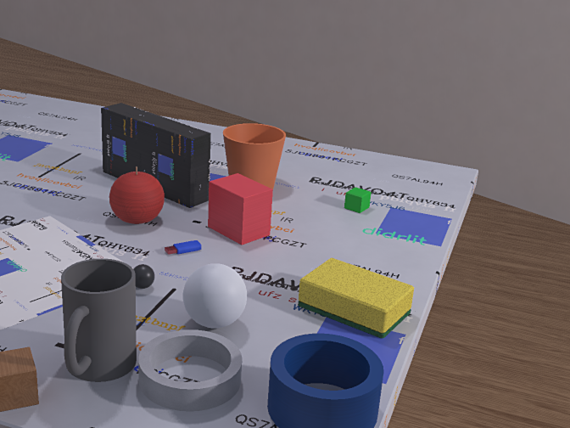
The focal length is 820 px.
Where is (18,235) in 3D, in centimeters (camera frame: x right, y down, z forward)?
(-33.5, 2.7, 101.9)

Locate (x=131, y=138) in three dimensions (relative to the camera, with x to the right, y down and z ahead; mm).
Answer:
(-220, -107, 1164)

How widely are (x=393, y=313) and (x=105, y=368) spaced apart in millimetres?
303

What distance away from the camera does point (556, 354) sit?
2333 mm

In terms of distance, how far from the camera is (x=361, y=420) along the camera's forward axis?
702 mm

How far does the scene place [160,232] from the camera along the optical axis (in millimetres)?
1054

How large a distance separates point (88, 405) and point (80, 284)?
0.386 feet

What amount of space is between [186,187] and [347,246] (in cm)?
23.9

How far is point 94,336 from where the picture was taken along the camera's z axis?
0.737 metres

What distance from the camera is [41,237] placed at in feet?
3.342

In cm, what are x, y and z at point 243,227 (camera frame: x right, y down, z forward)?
(-5.3, 1.6, 102.4)

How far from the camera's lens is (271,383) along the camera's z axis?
0.720 meters

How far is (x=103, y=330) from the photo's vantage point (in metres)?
0.736

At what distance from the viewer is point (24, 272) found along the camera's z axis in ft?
3.070

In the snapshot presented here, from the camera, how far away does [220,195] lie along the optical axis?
104.1 centimetres

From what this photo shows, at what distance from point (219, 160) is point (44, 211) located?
1.040 ft
